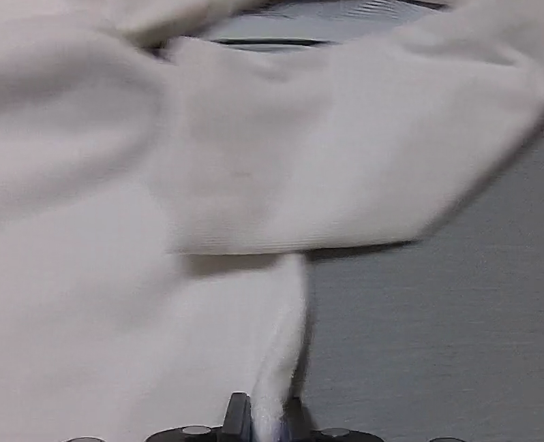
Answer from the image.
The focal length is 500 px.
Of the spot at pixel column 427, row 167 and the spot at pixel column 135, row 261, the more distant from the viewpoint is the spot at pixel column 427, row 167.
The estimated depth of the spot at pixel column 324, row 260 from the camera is 18 cm.
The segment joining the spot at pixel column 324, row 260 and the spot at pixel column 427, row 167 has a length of 6 cm.
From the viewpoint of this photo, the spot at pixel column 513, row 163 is 20 cm away.
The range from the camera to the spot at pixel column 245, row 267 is 16 cm.
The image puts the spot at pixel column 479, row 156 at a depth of 20 cm.
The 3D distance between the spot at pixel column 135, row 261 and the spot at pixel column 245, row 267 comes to 4 cm.
